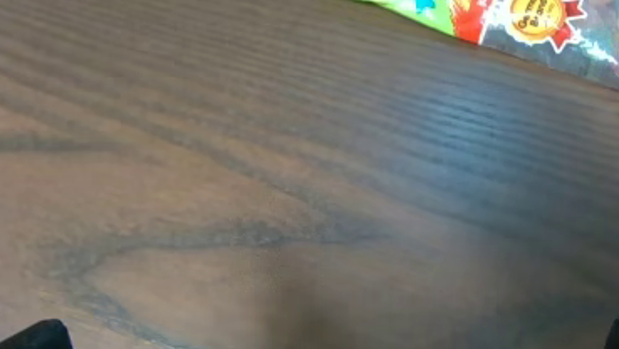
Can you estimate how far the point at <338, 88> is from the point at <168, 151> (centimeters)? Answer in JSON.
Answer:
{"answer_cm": 7.1}
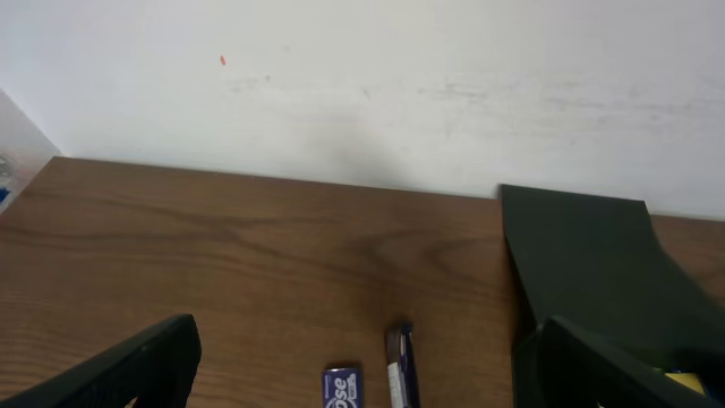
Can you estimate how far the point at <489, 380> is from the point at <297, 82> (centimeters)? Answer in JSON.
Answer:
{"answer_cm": 40.5}
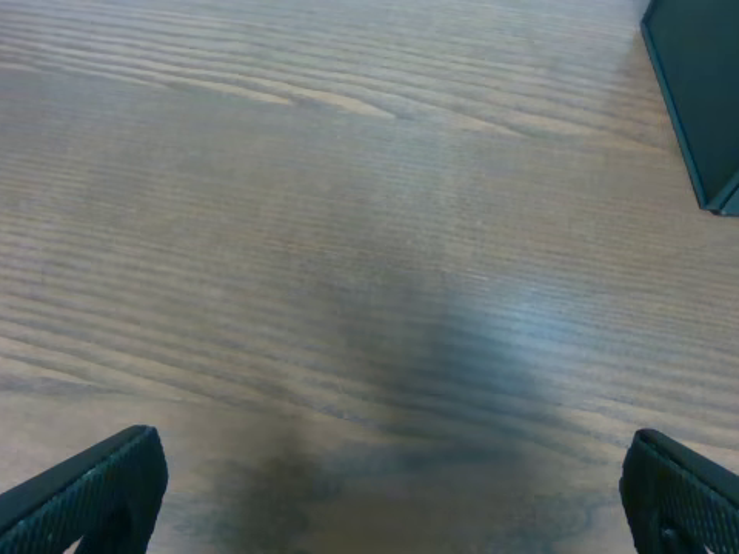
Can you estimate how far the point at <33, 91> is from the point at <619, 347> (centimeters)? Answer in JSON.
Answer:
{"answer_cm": 35.3}
